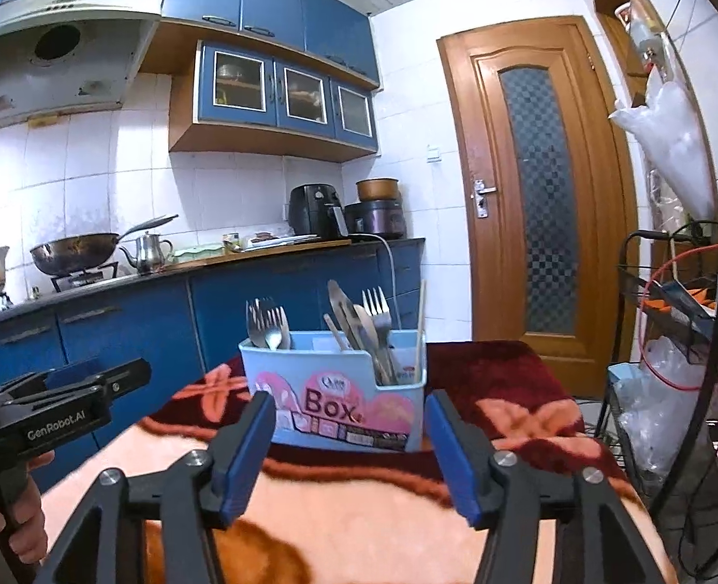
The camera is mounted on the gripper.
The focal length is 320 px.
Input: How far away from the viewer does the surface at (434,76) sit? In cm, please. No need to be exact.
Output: 141 cm.
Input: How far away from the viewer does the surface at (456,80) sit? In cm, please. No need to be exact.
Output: 127 cm.
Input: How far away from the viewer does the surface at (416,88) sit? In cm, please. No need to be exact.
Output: 149 cm.
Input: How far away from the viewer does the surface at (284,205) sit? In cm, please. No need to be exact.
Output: 160 cm.
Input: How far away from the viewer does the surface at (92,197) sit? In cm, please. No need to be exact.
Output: 86 cm.
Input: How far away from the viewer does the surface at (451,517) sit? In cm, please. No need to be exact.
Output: 19 cm.
